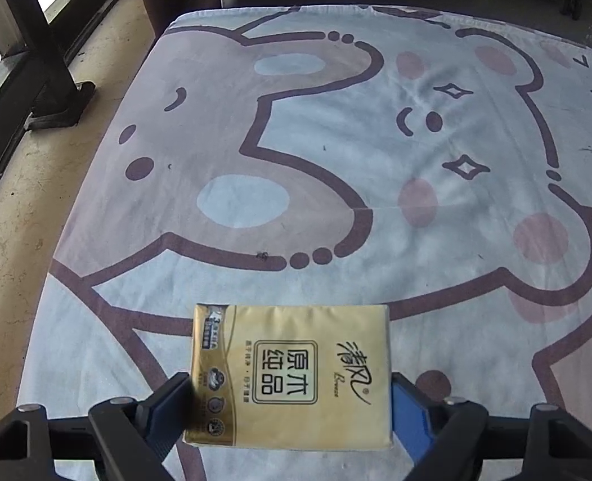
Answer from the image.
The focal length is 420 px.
(1) How much distance separates the camera from the point at (413, 124), in millimetres?
Solution: 327 millimetres
(2) Taking the point at (312, 284) as the reference, how far behind it is the point at (539, 22) in depth, in millimetres?
Solution: 578 millimetres
(3) the point at (268, 140) or the point at (233, 440) nearer to camera
Solution: The point at (233, 440)
(4) Using depth, how far is the point at (539, 22) from the point at (295, 98), in millimetres?
Solution: 898 millimetres
(5) Work out how far the point at (9, 90) is from the camera's viewpoint. (Unit: millimetres)
Solution: 333 millimetres
(6) What is the distance between the camera and the point at (295, 98), in millimetres?
Solution: 349 millimetres
(7) How far from the point at (9, 90) is the point at (268, 140), in millimetres?
Solution: 276 millimetres
